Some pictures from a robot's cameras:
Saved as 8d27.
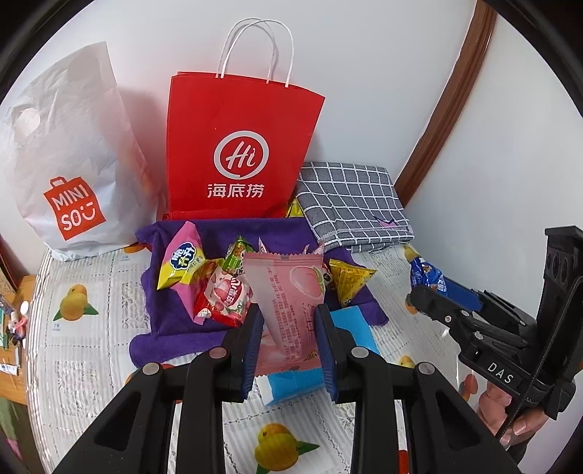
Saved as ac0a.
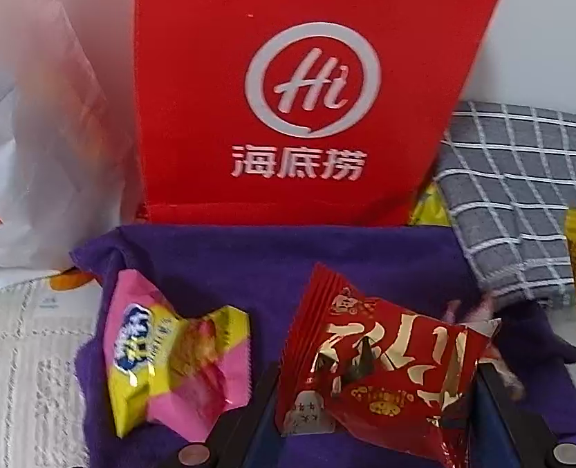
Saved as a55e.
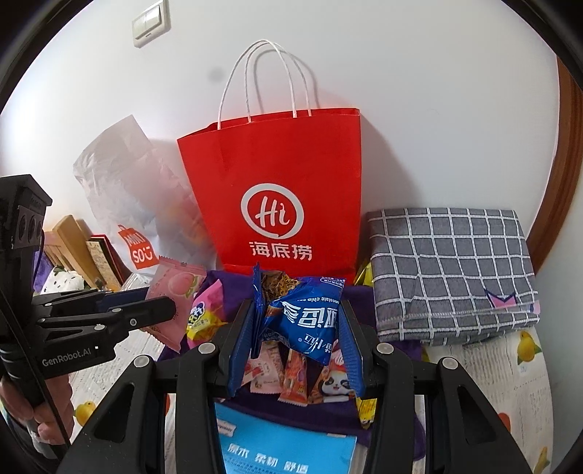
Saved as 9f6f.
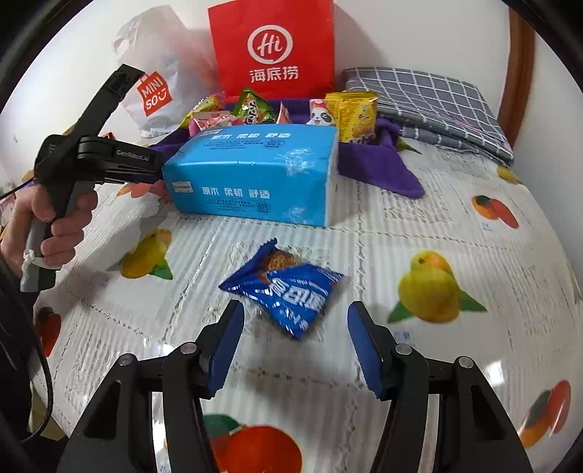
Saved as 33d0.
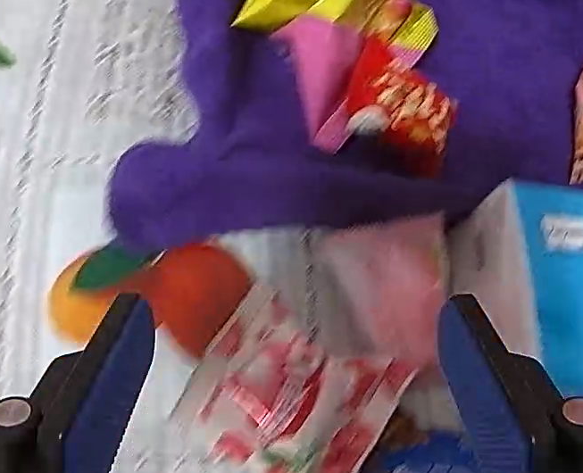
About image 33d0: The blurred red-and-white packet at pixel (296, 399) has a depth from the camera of 7.5in.
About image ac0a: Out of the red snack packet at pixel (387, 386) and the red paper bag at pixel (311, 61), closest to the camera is the red snack packet.
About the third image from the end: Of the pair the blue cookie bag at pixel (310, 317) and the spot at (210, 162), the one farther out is the spot at (210, 162).
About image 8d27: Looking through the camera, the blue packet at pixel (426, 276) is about 6.3in away.
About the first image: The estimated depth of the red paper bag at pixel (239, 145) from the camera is 11.7in.
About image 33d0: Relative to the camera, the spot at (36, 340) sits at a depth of 7.5in.
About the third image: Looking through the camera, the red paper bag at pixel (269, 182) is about 10.2in away.
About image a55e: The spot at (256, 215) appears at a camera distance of 11.6in.
